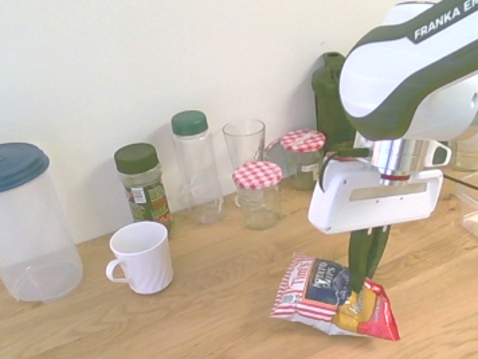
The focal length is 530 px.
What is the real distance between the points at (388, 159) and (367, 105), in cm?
14.2
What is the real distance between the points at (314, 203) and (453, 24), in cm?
26.0
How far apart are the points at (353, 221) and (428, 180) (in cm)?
13.1
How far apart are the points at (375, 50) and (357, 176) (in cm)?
16.7
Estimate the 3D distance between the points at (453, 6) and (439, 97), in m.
0.086
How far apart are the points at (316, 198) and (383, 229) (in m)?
0.118
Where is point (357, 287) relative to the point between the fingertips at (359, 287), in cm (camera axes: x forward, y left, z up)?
-1.3, 0.3, 0.1
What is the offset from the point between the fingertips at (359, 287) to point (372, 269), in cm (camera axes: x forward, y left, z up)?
-1.6, -1.6, 2.4
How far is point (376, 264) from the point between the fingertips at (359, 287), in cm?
4.1
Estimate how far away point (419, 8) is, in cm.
54.3
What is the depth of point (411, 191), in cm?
67.3
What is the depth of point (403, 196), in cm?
66.3
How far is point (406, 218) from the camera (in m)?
0.685
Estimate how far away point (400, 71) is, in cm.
43.7
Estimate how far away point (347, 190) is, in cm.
59.7
